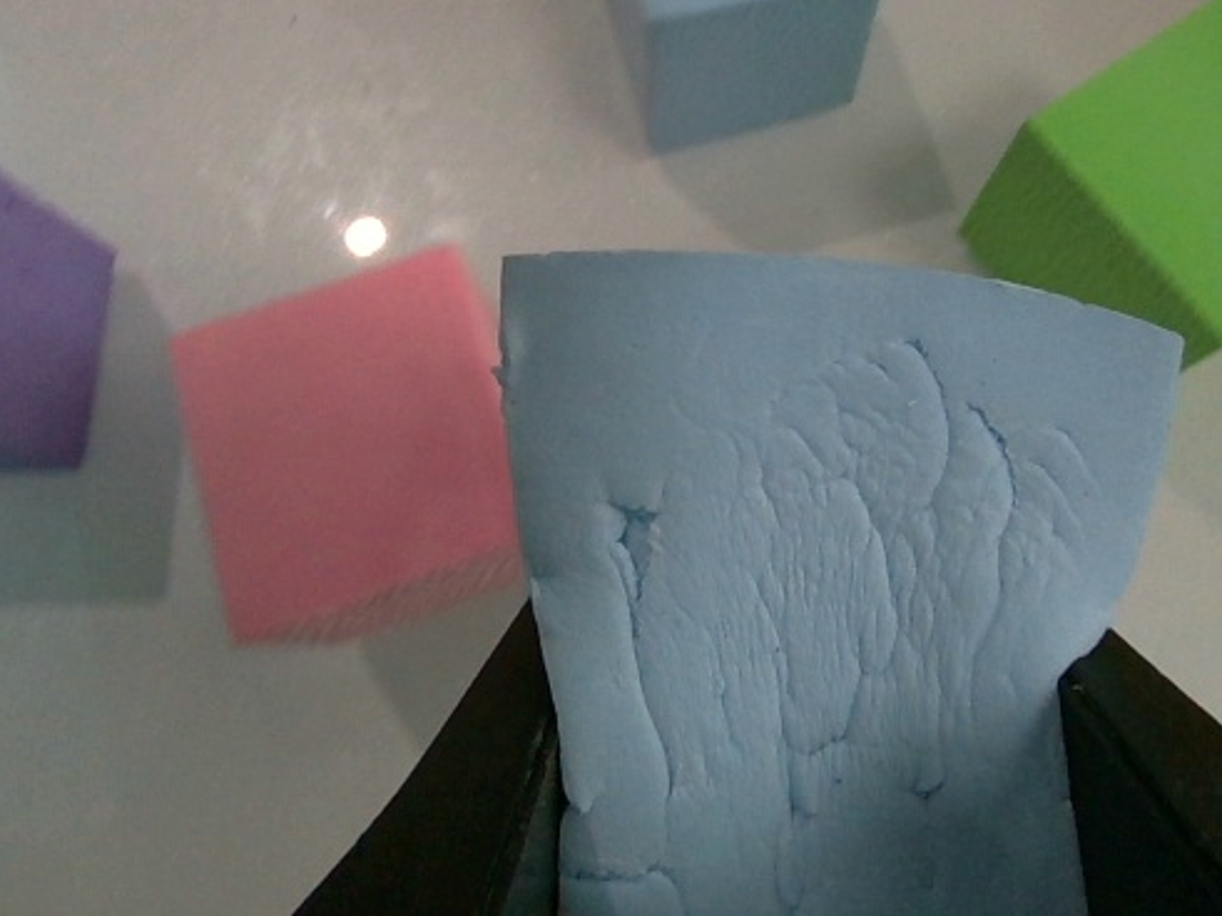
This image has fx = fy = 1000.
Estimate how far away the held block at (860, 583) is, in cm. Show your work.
Actual size ≈ 4.7 cm
Edges: (531, 583), (1126, 583)
Apparent size = 1126 - 531 = 595 px
Distance = focal length * actual size / apparent size = 1000 * 4.7 / 595 = 7.9 cm
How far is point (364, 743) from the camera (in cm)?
22.8
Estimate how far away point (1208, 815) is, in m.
0.07
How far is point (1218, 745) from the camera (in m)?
0.07
